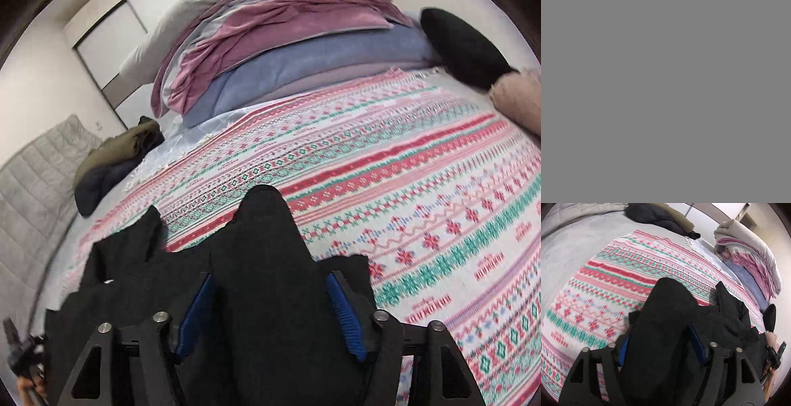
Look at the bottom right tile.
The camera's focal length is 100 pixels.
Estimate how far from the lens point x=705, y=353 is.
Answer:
7.1 cm, roughly.
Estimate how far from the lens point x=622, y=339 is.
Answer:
8.7 cm, roughly.
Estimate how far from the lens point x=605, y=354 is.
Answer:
6.0 cm, roughly.
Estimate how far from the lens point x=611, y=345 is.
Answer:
7.4 cm, roughly.
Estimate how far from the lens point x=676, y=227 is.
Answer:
49.6 cm, roughly.
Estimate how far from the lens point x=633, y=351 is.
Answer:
8.6 cm, roughly.
